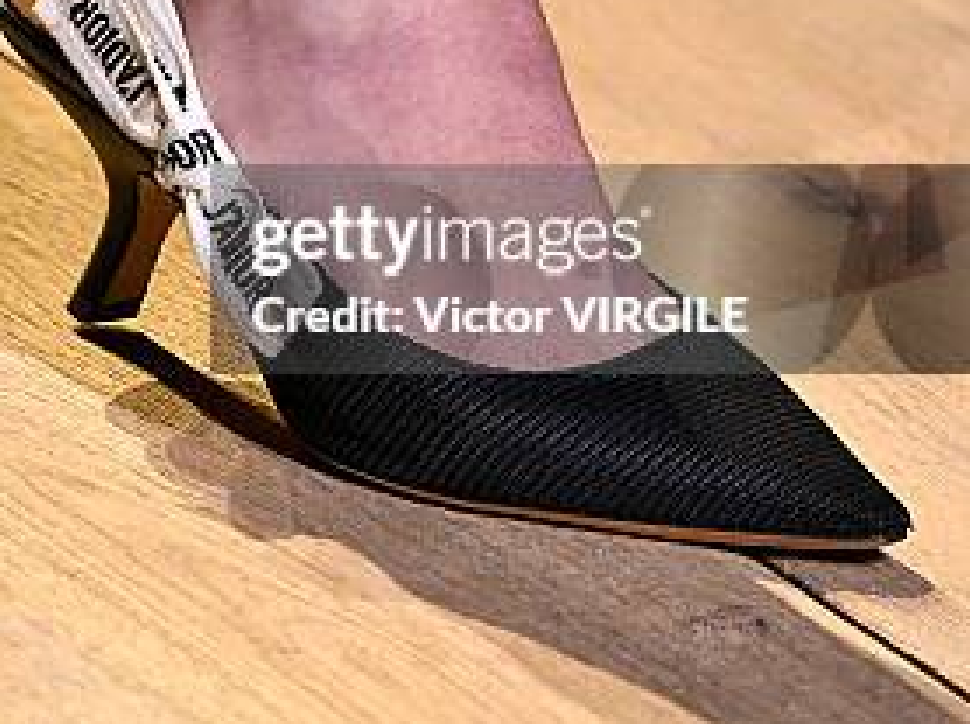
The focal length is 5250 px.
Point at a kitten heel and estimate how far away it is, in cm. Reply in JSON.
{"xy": [124, 246], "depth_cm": 123.6}
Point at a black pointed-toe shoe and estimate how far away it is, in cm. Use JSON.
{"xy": [365, 379], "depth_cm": 119.4}
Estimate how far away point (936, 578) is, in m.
1.22
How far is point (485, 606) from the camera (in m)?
1.17
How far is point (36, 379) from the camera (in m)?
1.23
